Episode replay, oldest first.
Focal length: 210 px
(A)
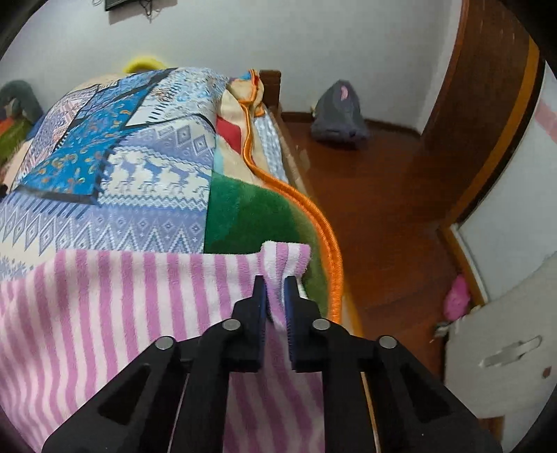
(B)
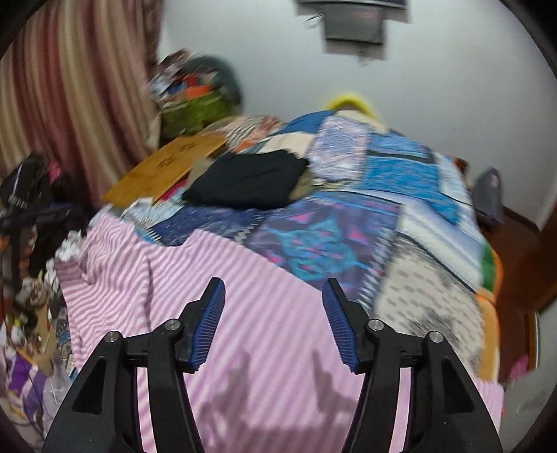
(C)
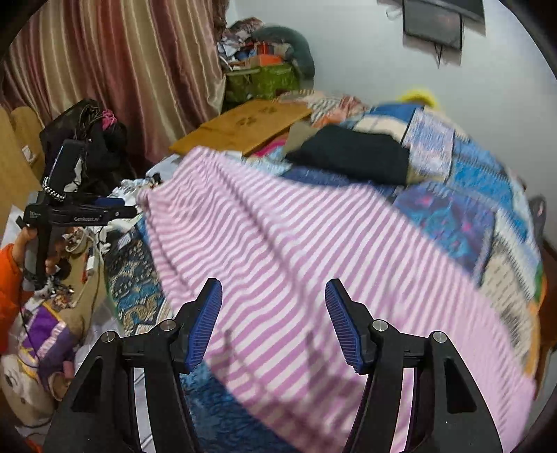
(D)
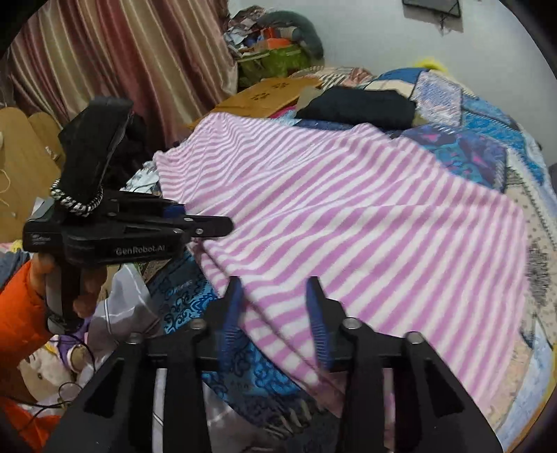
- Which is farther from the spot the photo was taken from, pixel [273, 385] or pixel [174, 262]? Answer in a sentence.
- Comparing pixel [174, 262] and pixel [273, 385], the more distant object is pixel [174, 262].
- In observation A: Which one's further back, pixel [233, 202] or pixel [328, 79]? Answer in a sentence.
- Between pixel [328, 79] and pixel [233, 202], the one that lies farther from the camera is pixel [328, 79].
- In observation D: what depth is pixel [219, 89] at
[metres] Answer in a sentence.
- The distance between the lens and pixel [219, 89] is 1.417 m.
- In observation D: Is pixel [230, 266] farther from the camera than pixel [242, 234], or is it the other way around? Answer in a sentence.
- As for pixel [230, 266] and pixel [242, 234], the farther away is pixel [242, 234].
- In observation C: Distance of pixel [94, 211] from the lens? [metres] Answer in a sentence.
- Seen from the camera, pixel [94, 211] lies at a depth of 0.186 m.
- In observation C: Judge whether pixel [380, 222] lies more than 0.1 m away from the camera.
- yep
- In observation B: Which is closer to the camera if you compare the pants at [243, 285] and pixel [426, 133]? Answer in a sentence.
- Of the pants at [243, 285] and pixel [426, 133], the one in front from the camera's view is the pants at [243, 285].
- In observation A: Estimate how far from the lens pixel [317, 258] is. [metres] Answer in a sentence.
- Pixel [317, 258] appears at a camera distance of 0.170 m.
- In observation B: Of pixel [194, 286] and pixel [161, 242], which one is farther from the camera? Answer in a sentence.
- Of pixel [161, 242] and pixel [194, 286], the camera is farther from pixel [161, 242].
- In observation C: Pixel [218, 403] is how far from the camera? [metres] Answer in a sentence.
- Pixel [218, 403] is at a depth of 0.127 m.
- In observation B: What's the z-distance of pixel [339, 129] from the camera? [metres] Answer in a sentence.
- Pixel [339, 129] lies at roughly 0.622 m from the camera.
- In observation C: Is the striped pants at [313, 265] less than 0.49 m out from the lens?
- yep
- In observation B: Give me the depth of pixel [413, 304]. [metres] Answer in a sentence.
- The distance from the camera to pixel [413, 304] is 0.231 m.
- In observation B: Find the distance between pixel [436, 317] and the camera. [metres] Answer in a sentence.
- The z-distance from the camera to pixel [436, 317] is 0.211 m.
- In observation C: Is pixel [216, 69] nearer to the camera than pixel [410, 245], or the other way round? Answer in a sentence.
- Out of pixel [410, 245] and pixel [216, 69], closest to the camera is pixel [410, 245].
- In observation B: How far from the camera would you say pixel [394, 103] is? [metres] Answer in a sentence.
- The distance from the camera to pixel [394, 103] comes out to 1.075 m.
